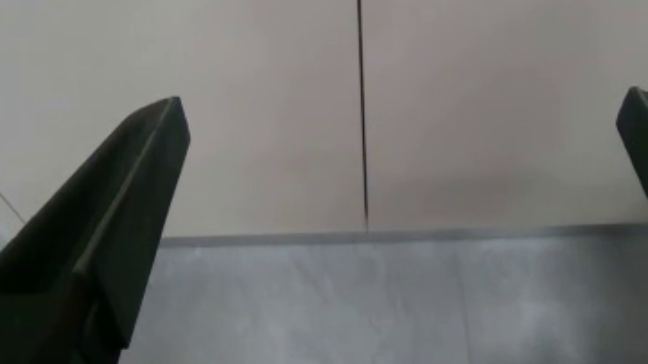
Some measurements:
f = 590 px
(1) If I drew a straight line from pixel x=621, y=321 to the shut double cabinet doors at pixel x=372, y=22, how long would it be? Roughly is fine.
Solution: Around 52 centimeters.
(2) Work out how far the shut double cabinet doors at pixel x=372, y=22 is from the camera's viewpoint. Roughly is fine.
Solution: Around 44 centimeters.
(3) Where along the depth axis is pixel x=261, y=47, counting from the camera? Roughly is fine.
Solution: Around 46 centimeters.
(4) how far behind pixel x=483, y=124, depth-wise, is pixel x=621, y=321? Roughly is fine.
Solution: Around 17 centimeters.
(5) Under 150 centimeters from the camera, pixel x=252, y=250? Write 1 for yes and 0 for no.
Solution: 1
